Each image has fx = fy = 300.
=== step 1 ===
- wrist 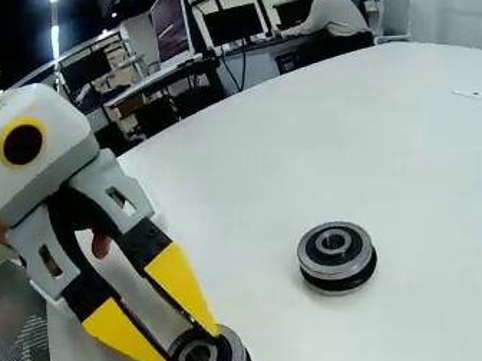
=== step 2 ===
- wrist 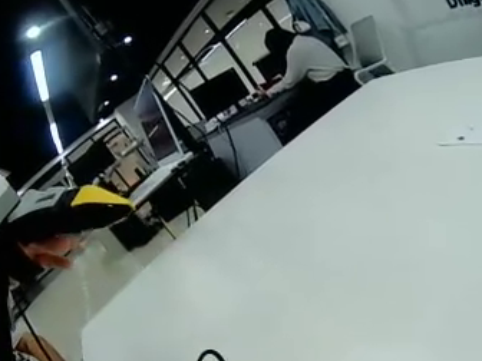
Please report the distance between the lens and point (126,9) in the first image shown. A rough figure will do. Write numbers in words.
Four hundred sixty-six centimetres

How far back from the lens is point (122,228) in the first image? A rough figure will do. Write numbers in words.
Fourteen centimetres

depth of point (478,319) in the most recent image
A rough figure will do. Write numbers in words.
Fourteen centimetres

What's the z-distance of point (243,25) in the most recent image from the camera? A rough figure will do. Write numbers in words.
Three hundred eighty-one centimetres

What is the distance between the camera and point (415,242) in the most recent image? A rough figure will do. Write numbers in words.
Twenty-four centimetres

